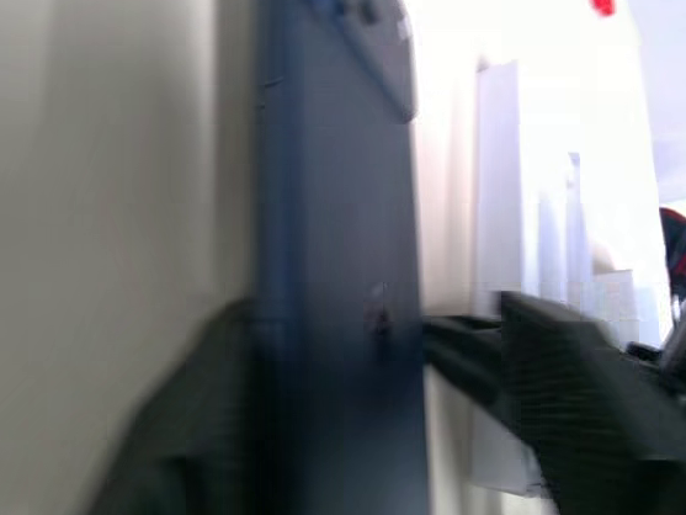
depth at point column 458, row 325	15.5cm.
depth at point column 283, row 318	8.6cm.
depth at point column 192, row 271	8.5cm.
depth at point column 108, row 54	8.4cm.
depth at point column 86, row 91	8.1cm.
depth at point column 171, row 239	8.4cm.
